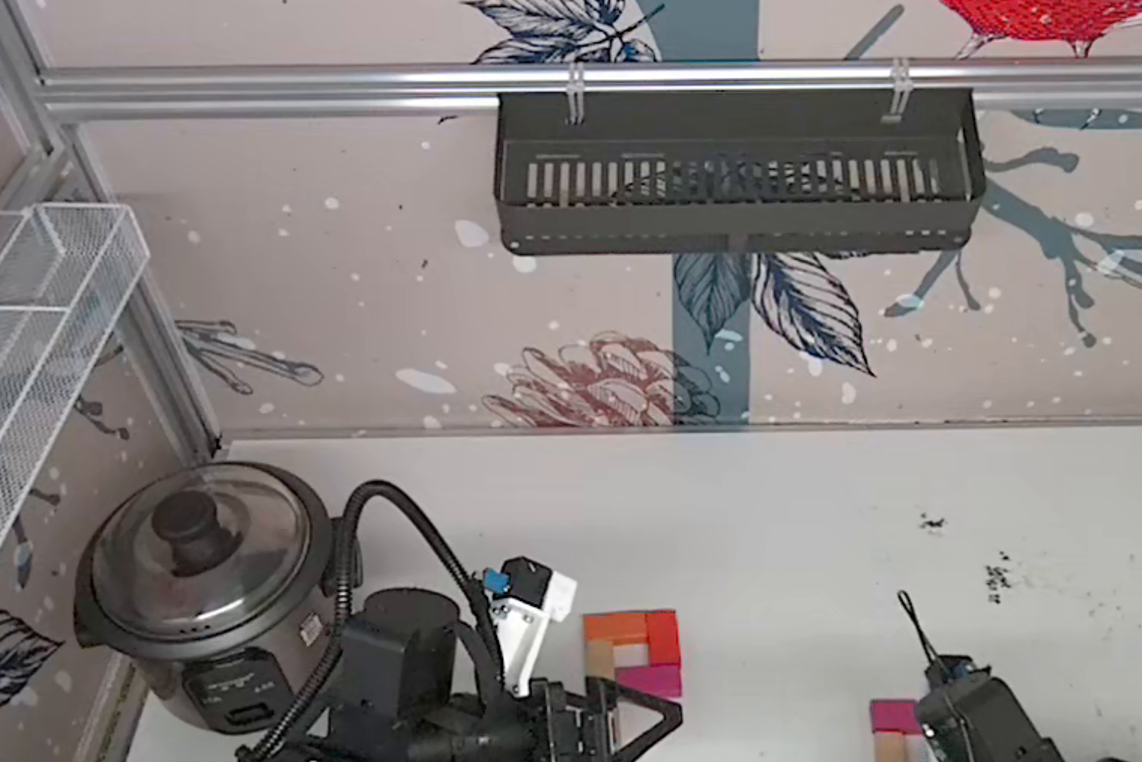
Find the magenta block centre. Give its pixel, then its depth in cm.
(666, 683), 101.5 cm
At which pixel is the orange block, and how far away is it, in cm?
(616, 628), 105.8 cm
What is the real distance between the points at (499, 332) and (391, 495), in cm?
53.6
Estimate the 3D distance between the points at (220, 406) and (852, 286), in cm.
72.7
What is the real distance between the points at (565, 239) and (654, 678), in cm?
40.4
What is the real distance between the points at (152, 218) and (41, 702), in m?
0.474
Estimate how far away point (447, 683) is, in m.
0.659
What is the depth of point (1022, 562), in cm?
112.3
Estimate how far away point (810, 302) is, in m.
1.171
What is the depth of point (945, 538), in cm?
114.2
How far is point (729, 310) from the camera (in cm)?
117.0
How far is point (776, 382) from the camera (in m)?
1.232
